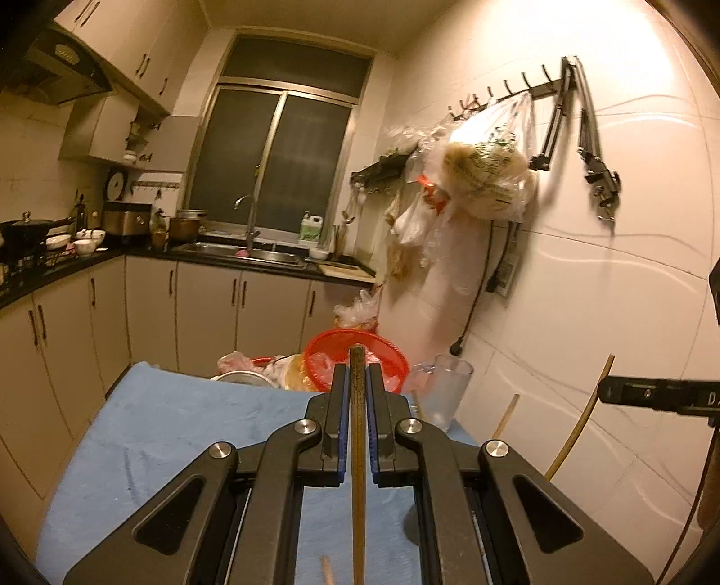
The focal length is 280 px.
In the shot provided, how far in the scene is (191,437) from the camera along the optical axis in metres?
0.328

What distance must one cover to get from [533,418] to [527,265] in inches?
13.38

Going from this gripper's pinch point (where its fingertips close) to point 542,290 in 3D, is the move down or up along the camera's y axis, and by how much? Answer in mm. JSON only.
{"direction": "up", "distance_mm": 54}

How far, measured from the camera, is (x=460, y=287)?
684 millimetres

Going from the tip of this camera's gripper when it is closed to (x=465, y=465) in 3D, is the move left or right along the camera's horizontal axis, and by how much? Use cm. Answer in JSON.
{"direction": "right", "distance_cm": 3.0}

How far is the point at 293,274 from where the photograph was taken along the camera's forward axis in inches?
54.09

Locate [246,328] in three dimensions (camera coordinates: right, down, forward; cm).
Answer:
(-60.2, 15.2, 139.3)

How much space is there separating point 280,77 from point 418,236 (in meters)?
1.752

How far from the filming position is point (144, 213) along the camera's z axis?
3.626ft

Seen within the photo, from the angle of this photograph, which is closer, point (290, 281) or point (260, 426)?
point (260, 426)

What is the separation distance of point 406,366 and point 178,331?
48.44 inches

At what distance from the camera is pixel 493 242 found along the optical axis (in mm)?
648

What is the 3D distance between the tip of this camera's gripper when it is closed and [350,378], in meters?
0.023

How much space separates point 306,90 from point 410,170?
1445 millimetres

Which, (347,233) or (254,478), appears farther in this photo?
(347,233)

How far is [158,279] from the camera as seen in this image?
1.182m

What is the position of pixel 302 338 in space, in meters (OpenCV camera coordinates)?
(-0.311, 0.213, 1.491)

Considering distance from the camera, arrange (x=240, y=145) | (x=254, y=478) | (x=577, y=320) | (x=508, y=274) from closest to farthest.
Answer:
1. (x=254, y=478)
2. (x=577, y=320)
3. (x=508, y=274)
4. (x=240, y=145)

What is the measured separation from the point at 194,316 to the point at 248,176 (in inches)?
41.49

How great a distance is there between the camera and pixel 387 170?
1.295 metres

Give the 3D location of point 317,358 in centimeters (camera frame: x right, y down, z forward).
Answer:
(-12.0, 16.9, 78.2)

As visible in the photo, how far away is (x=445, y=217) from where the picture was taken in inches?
26.04

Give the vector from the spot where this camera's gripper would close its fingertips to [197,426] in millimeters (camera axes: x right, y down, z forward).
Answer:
(-258, 167, 223)

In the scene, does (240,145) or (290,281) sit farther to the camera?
(240,145)

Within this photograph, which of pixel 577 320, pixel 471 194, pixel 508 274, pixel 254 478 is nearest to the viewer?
pixel 254 478

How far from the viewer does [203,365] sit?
4.554 feet

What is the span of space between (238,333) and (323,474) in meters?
1.480
